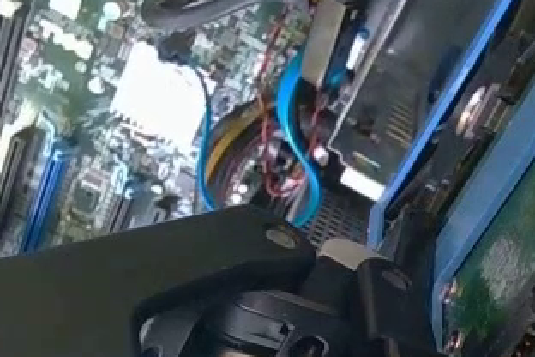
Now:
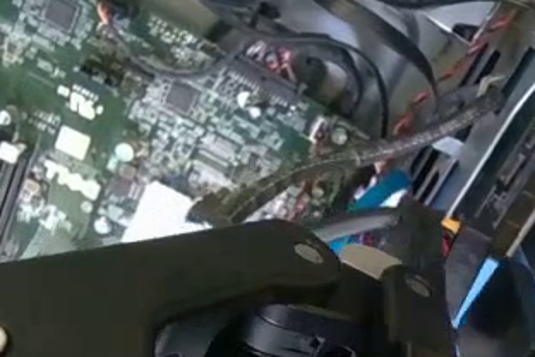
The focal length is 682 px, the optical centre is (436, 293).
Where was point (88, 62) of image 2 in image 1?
out of view
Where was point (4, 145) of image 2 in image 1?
out of view
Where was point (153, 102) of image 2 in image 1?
out of view
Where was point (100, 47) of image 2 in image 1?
out of view
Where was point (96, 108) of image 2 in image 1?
out of view
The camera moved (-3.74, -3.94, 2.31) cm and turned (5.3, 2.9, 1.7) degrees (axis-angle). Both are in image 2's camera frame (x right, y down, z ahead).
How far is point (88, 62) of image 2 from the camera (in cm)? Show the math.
In image 1: out of view, so can't triangulate
Depth: about 31.1 cm
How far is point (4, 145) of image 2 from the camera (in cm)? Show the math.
In image 1: out of view, so can't triangulate
Depth: about 30.6 cm
